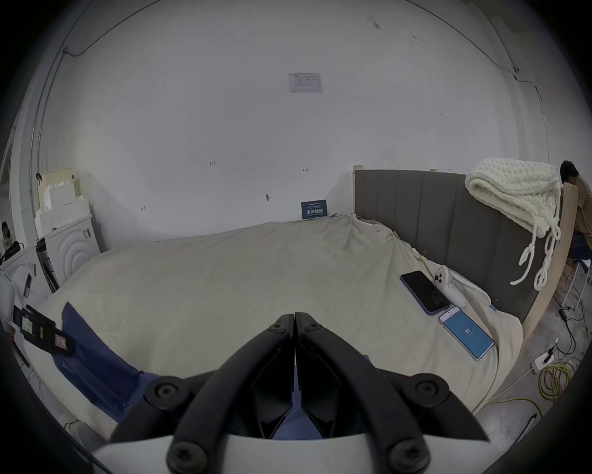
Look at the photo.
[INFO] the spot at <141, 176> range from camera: 995mm.
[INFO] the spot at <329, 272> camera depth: 562mm.
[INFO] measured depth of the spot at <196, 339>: 343mm.
